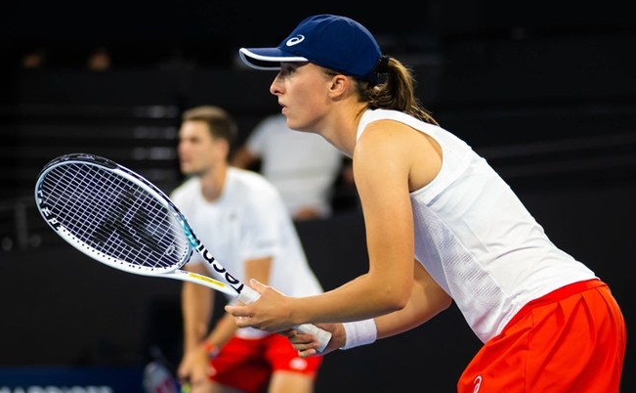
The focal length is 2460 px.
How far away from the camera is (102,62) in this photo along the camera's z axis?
16144 mm

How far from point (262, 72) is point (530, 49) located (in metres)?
2.18

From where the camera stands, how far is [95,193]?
650 cm

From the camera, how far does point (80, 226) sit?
258 inches

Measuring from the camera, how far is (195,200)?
10.6 meters

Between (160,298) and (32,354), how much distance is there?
2.92 ft

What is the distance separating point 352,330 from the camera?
611 cm

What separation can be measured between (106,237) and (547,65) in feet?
24.5

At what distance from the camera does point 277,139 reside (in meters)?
14.0

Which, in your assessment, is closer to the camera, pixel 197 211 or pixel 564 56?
pixel 197 211

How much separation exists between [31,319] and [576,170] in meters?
3.06

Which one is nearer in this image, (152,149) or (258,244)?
(258,244)

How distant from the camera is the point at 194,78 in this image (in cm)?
1574

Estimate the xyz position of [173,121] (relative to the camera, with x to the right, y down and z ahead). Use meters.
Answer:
(-0.92, -0.48, 15.67)

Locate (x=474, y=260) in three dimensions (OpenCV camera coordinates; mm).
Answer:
(352, 144, 5547)

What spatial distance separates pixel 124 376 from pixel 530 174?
102 inches

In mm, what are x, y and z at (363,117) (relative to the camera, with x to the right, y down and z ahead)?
(105, -179, 5611)

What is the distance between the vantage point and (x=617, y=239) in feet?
36.4

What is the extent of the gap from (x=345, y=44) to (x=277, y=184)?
842 cm

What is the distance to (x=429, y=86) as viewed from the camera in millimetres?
14379

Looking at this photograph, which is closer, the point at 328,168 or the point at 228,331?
the point at 228,331
